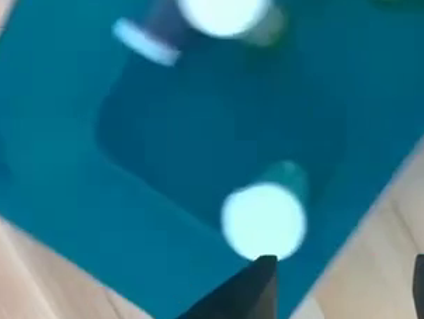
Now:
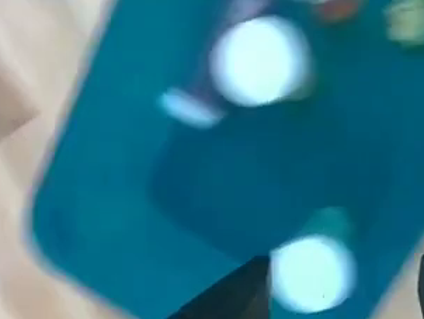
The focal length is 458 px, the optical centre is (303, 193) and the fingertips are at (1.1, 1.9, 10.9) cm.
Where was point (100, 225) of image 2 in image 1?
[37, 160]
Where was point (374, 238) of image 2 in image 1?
[331, 193]
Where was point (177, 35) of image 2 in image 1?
out of view
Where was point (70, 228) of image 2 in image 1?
out of view
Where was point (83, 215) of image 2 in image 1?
[18, 147]
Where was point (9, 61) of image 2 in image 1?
out of view
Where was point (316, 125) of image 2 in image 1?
[280, 72]
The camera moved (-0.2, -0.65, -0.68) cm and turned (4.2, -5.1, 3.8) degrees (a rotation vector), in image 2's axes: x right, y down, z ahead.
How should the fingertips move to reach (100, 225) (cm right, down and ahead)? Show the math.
Match in image 1: (37, 160)
Lens distortion: small
Without the rotation = (37, 160) rotated by (-4.2, 5.1, -3.8) degrees = (89, 210)
Disparity in y = 210 - 225 = -15 px
Pixels from centre = 210 - 193 = 17 px
Depth = (focal length · move down - pixels from centre · move ahead) / disparity = (458 · (-0.65) - 17 · (-0.68)) / (-15) = (-297.7 - (-11.56)) / (-15) = -286.14 / (-15) = 19.1 cm
Right of the camera = (x - centre x) · depth / focal length = (100 - 303) · 19.1 / 458 = -8.5 cm
Down from the camera = (y - centre y) · depth / focal length = (225 - 193) · 19.1 / 458 = 1.3 cm
From the fingertips = (right, down, depth) - fingertips = (-8.5, 1.3, 19.1) - (1.1, 1.9, 10.9) = (-9.6, -0.6, 8.2) cm
Is that point where the fingertips would close? no
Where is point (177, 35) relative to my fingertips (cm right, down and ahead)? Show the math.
Match in image 1: out of view, so can't triangulate
Depth by eye ≈ 17.9 cm
Right of the camera = (x - centre x) · depth / focal length = (177 - 303) · 17.9 / 458 = -4.9 cm
Down from the camera = (y - centre y) · depth / focal length = (35 - 193) · 17.9 / 458 = -6.2 cm
From the fingertips = (right, down, depth) - fingertips = (-4.9, -6.2, 17.9) - (1.1, 1.9, 10.9) = (-6.0, -8.1, 7.0) cm
Is that point where the fingertips would close? no
